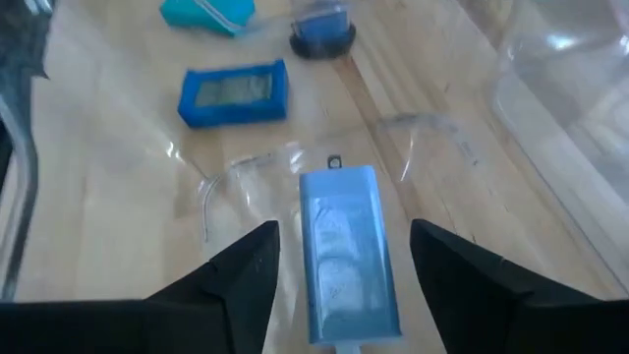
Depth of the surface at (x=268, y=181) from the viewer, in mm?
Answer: 172
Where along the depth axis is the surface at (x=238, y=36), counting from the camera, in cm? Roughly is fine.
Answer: 24
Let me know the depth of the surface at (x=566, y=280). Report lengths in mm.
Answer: 132
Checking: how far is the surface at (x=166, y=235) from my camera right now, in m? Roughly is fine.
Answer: 0.16
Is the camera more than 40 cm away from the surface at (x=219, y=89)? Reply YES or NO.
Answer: NO
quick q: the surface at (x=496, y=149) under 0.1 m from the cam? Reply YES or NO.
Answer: NO
